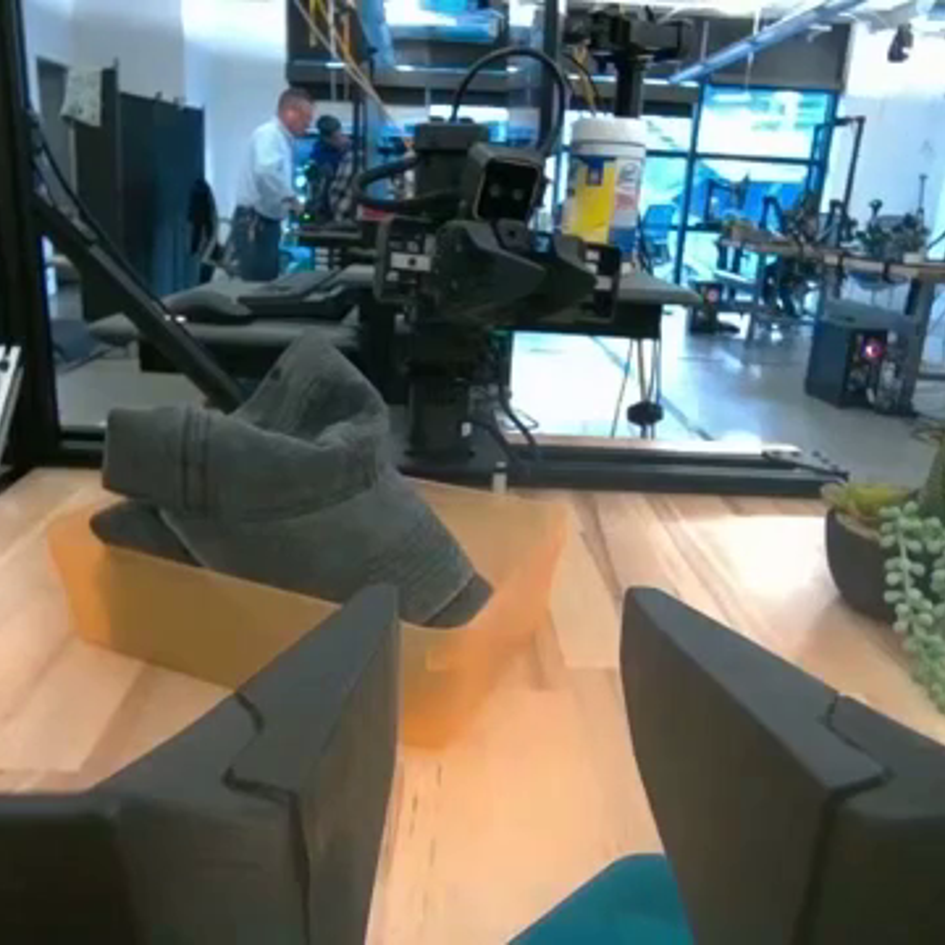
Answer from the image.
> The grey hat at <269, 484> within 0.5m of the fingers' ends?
Yes
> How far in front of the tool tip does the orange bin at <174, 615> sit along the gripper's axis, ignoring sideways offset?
0.29m
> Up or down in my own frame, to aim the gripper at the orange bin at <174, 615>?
Down
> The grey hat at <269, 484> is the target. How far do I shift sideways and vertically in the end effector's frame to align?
Left 0.09m, then down 0.09m
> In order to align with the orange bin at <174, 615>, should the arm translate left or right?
Left
